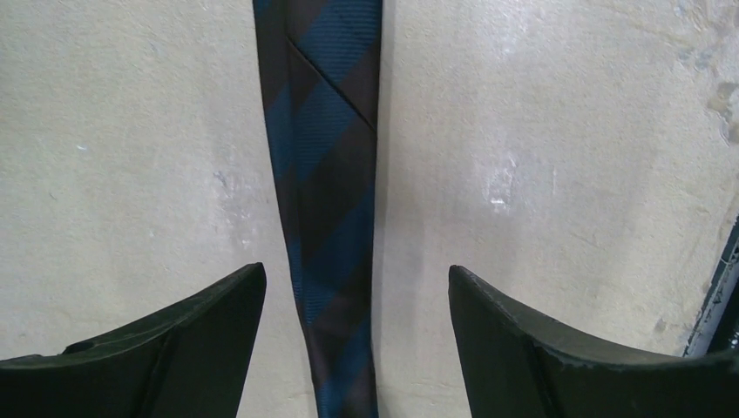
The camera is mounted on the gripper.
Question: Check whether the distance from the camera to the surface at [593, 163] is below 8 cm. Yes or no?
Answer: no

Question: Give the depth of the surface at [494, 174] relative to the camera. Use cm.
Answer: 16.6 cm from the camera.

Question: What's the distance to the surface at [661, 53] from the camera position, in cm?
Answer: Estimated at 14.8 cm.

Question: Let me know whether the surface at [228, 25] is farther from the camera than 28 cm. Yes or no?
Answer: no

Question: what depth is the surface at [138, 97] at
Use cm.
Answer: Estimated at 15.3 cm.

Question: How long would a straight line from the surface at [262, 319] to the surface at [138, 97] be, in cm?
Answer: My estimate is 11.7 cm.

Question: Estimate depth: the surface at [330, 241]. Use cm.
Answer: Around 17.1 cm.

